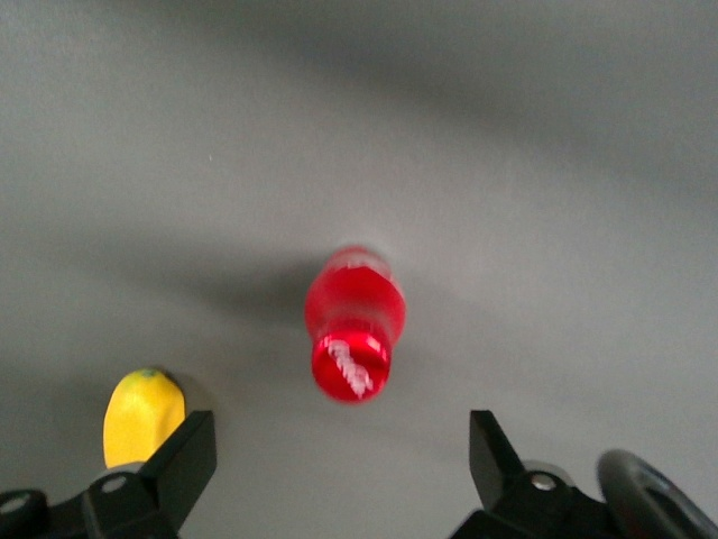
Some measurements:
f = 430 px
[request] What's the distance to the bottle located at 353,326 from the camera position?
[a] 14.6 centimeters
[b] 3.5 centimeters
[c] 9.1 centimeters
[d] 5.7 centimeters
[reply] a
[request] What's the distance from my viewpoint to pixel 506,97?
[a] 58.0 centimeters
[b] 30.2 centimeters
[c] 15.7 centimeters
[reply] b
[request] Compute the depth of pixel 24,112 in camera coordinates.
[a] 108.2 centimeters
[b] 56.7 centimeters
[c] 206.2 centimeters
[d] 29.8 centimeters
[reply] d
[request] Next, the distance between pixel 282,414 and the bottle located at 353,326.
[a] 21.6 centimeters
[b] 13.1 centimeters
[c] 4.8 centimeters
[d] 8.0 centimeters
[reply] a
